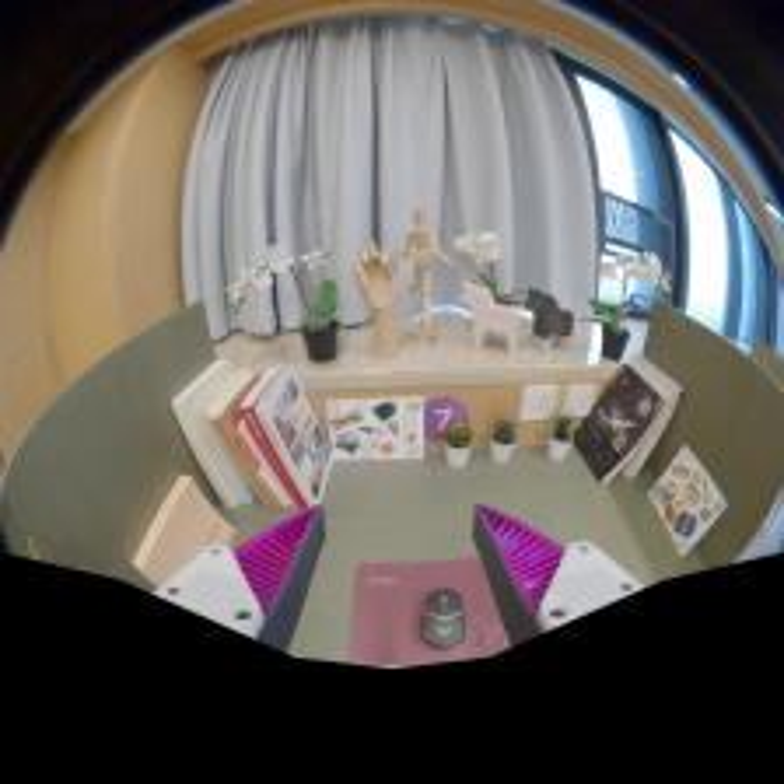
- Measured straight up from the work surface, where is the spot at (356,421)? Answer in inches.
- It's 3.9 inches up.
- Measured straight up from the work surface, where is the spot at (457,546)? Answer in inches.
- It's 0.0 inches up.
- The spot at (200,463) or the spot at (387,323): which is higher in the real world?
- The spot at (387,323) is higher.
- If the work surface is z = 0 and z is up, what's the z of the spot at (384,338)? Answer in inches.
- Its height is 10.3 inches.
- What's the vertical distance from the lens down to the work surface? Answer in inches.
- It's 18.8 inches up.
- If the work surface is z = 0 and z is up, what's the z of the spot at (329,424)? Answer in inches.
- It's 3.7 inches up.
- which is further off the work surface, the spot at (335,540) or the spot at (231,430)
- It's the spot at (231,430).
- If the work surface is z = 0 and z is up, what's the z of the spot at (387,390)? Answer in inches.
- Its height is 6.6 inches.
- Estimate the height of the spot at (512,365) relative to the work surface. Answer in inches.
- It's 8.4 inches up.
